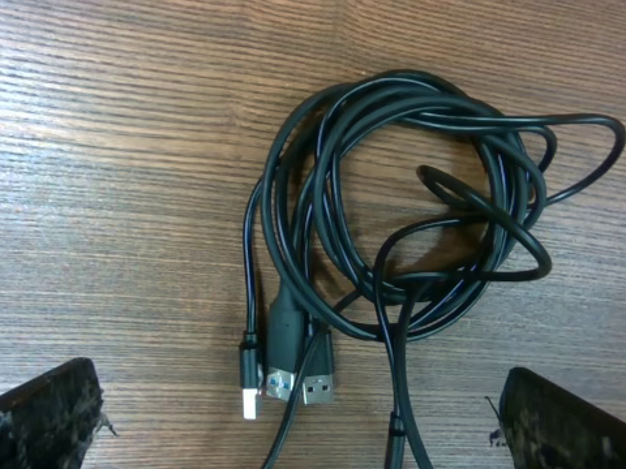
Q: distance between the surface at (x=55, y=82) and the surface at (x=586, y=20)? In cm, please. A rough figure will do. It comes to 22 cm.
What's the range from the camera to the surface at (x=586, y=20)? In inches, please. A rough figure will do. About 7 in from the camera.
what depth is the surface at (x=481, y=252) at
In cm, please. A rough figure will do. Around 17 cm.
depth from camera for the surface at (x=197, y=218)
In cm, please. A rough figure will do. Its depth is about 16 cm.
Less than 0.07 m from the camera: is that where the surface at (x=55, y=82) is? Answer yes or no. no
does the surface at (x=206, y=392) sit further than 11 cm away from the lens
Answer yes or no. yes
